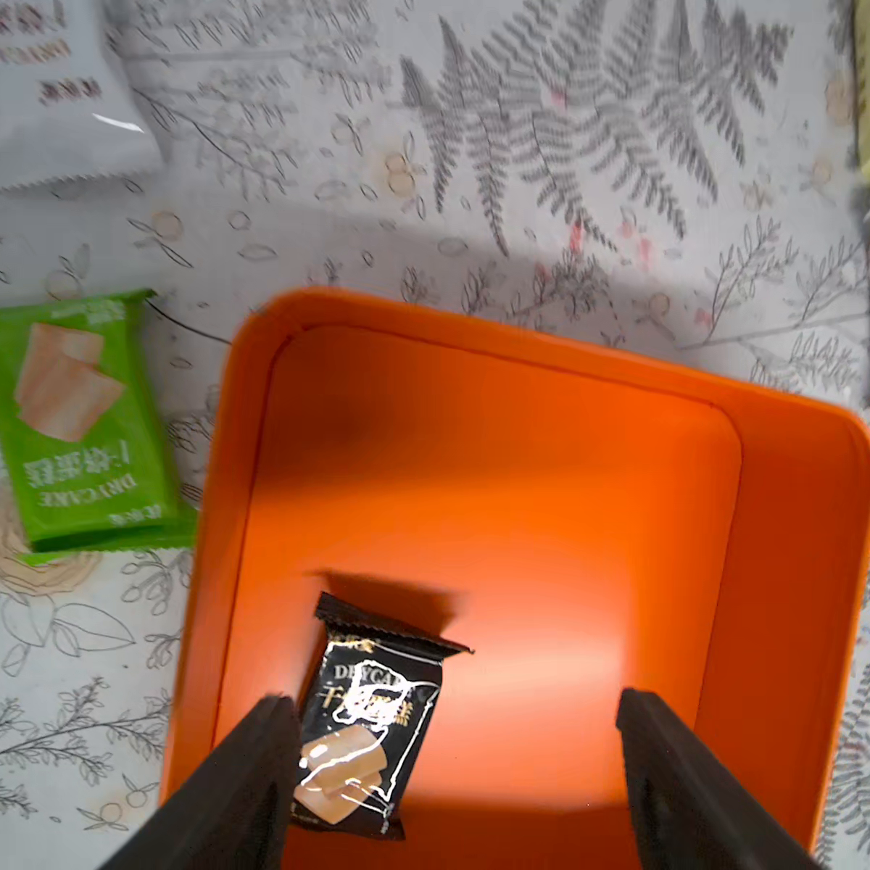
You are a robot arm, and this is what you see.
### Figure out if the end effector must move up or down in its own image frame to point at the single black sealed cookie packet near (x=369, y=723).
down

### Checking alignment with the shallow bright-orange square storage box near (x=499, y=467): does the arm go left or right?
right

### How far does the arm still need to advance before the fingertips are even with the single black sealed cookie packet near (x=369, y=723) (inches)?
roughly 1.6 inches

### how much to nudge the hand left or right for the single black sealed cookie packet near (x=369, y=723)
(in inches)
1.0 inches to the left

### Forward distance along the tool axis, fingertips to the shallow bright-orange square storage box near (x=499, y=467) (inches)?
roughly 3.7 inches

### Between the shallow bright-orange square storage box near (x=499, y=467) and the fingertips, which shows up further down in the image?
the fingertips

